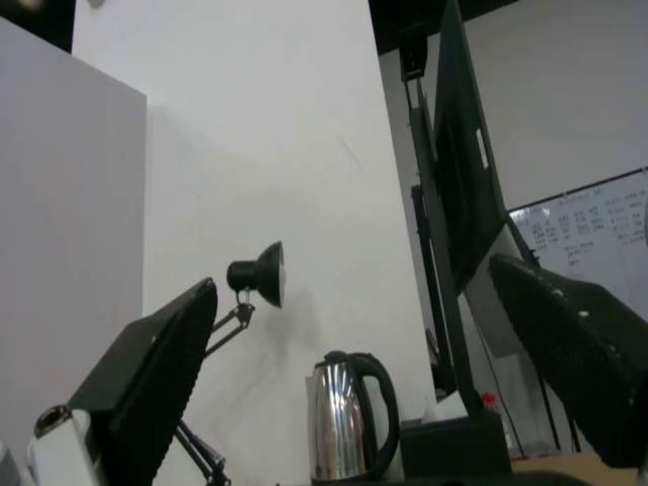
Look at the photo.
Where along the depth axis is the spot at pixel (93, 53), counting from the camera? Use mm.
Maybe 1255 mm.

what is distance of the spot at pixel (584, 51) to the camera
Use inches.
That's 98.2 in.

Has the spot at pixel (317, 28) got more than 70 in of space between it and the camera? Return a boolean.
false

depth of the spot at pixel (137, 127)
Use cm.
Close to 110.6 cm.

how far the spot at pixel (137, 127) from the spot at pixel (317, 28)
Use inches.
My estimate is 25.8 in.

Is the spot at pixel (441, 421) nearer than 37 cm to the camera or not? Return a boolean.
false

